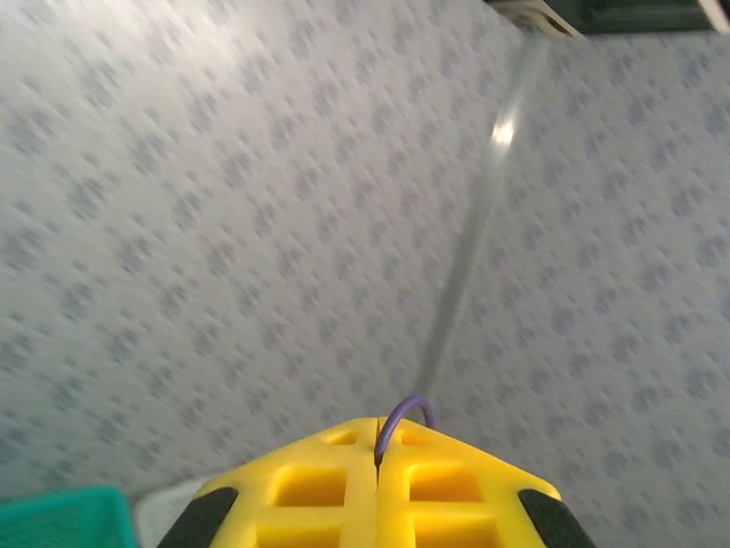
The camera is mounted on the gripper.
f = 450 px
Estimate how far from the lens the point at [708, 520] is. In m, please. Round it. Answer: Somewhere near 0.66 m.
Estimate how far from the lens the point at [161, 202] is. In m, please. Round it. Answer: Somewhere near 0.57 m.
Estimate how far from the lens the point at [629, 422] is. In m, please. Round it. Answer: Somewhere near 0.75 m.
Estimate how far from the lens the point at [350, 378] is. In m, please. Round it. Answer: Somewhere near 0.92 m.
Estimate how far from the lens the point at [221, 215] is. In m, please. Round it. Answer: Somewhere near 0.63 m.
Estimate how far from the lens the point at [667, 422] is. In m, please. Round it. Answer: Somewhere near 0.71 m.
